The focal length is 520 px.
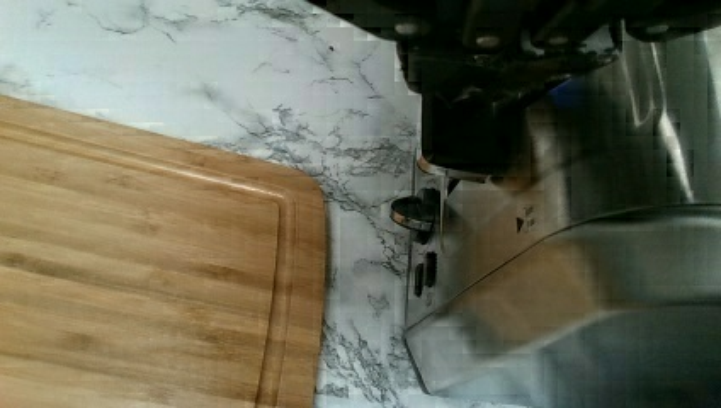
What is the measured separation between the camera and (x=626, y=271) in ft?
0.451

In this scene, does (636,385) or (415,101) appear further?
(415,101)

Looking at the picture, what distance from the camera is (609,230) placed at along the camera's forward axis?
139 millimetres

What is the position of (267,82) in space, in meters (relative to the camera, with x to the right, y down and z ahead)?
(-0.066, -0.076, 0.342)

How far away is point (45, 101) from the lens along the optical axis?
0.302 metres

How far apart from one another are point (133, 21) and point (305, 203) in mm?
174

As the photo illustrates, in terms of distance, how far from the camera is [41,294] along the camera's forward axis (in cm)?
23.8

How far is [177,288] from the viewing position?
0.253 metres

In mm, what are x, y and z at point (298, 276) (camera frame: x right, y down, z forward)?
(-36, 40, 270)

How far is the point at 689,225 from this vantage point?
0.429ft

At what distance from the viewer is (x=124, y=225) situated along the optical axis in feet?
0.856

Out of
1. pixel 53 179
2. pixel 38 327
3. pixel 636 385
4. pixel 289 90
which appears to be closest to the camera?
pixel 636 385

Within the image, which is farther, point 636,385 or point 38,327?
point 38,327

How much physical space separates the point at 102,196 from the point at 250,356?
0.361 feet

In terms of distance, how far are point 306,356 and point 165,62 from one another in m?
0.205

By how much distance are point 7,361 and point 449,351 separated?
18.8cm

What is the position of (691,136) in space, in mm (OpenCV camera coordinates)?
(86, -16, 140)

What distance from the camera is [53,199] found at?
258 mm

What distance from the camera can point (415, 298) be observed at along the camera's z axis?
252mm

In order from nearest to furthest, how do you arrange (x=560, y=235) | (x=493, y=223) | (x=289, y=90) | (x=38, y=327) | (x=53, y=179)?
1. (x=560, y=235)
2. (x=493, y=223)
3. (x=38, y=327)
4. (x=53, y=179)
5. (x=289, y=90)

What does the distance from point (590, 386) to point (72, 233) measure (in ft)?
0.803

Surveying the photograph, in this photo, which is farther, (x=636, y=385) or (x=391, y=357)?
(x=391, y=357)

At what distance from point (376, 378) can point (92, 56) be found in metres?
0.254
